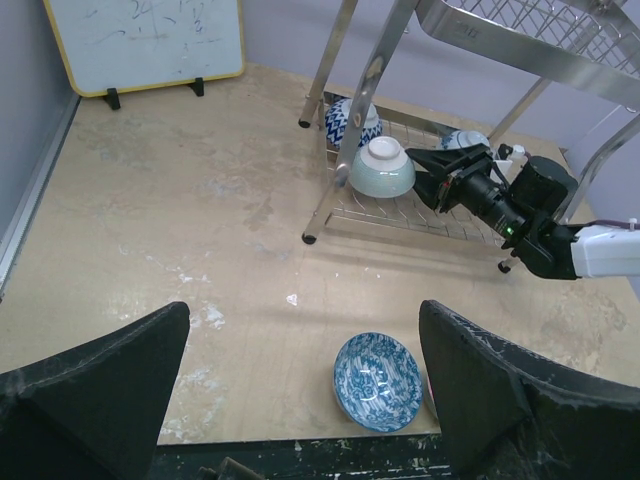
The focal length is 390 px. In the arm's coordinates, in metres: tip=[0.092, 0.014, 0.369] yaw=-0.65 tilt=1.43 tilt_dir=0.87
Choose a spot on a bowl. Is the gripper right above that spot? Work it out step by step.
Bowl: at (376, 374)
Spot straight below the gripper: (213, 436)
Gap right in the picture ≈ 0.201 m
Gap up in the picture ≈ 0.081 m
Picture right, in the arm's axes = (cos(yaw), sin(yaw)) = (cos(-0.65), sin(-0.65)) = (0.796, -0.605)
Picture up, in the arm's axes = (-sin(yaw), cos(yaw)) = (0.605, 0.796)
Move = gap right · picture right + gap up · picture up = 0.201 · (0.796, -0.605) + 0.081 · (0.605, 0.796) = (0.209, -0.057) m
Target = tip + move = (0.092, 0.014) + (0.209, -0.057) = (0.301, -0.043) m
Length of the move = √(0.209² + (-0.057)²) = 0.217 m
Lined up (within 0.02 m)? 0.217 ≥ 0.02, so no
